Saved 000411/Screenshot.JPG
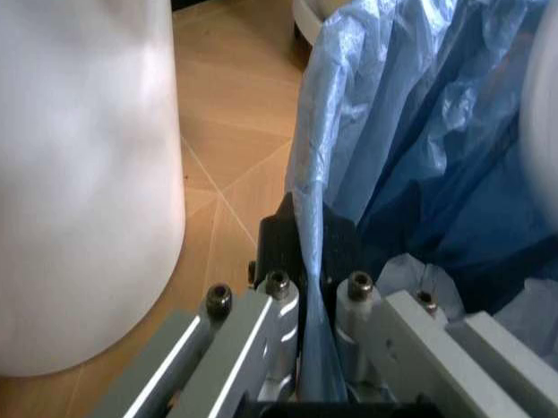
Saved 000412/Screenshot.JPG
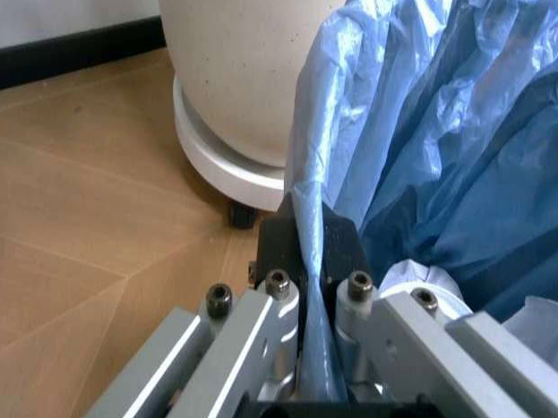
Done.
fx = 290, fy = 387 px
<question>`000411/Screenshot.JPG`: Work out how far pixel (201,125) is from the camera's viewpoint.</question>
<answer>Approx. 0.604 m</answer>
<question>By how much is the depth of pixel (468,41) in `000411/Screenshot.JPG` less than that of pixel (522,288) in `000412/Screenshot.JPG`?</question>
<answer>0.044 m</answer>
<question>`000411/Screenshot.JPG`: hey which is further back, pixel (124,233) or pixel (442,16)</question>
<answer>Pixel (124,233)</answer>
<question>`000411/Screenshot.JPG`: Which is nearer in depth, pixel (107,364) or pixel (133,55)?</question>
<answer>Pixel (133,55)</answer>
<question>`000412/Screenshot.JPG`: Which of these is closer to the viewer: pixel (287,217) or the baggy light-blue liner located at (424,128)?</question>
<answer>Pixel (287,217)</answer>
